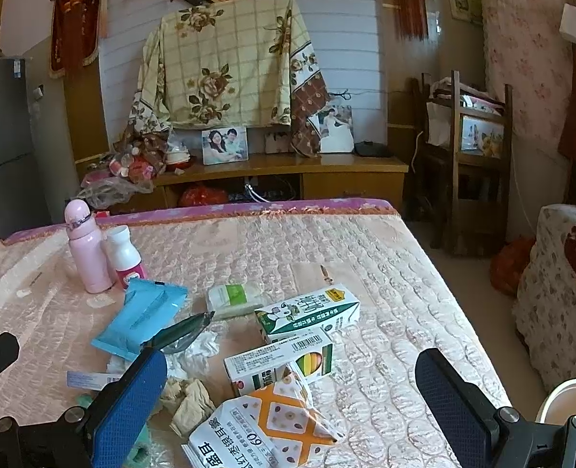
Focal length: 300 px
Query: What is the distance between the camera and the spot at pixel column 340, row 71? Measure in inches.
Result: 58.7 in
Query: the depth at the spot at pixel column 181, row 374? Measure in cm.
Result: 28.1 cm
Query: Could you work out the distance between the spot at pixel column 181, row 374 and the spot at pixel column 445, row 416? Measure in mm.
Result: 284 mm
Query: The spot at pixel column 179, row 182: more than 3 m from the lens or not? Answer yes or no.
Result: no
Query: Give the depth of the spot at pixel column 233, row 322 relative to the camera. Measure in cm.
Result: 38.4 cm
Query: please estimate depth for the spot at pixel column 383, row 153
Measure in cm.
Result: 158.5 cm
